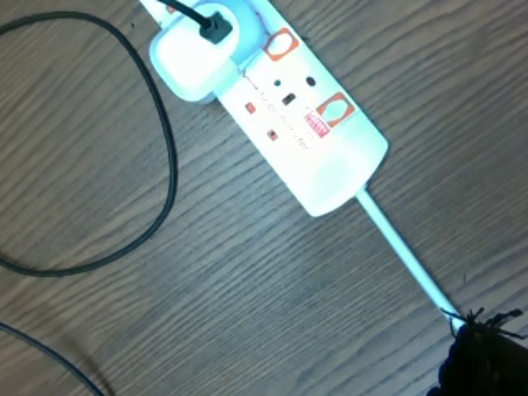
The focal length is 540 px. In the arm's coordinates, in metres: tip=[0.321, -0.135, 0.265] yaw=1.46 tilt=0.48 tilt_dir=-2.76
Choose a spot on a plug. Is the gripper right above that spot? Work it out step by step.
Plug: pixel (202, 55)
Going straight down, the gripper lands at: (291, 201)
Gap right in the image: about -0.048 m
Gap up in the image: about 0.090 m
Image right, in the arm's axes = (cos(yaw), sin(yaw)) = (cos(1.46), sin(1.46)) = (0.111, 0.994)
Image up, in the arm's axes = (-sin(yaw), cos(yaw)) = (-0.994, 0.111)
Move = gap right * image right + gap up * image up = -0.048 * (0.111, 0.994) + 0.090 * (-0.994, 0.111) = (-0.095, -0.038) m
Goal = tip + move = (0.321, -0.135) + (-0.095, -0.038) = (0.226, -0.173) m
Distance to move = sqrt((-0.095)^2 + (-0.038)^2) = 0.102 m
Lined up (within 0.02 m)? 0.102 >= 0.02, so no
